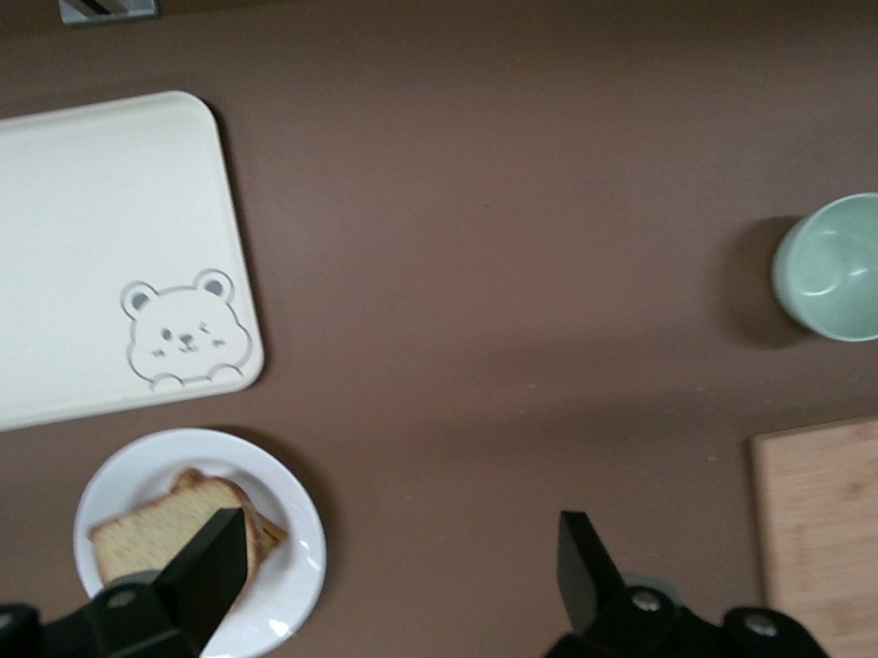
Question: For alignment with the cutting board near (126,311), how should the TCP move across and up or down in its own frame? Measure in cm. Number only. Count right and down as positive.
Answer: [-27.6, -4.0]

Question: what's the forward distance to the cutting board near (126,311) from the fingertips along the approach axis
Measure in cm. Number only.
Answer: 33.0

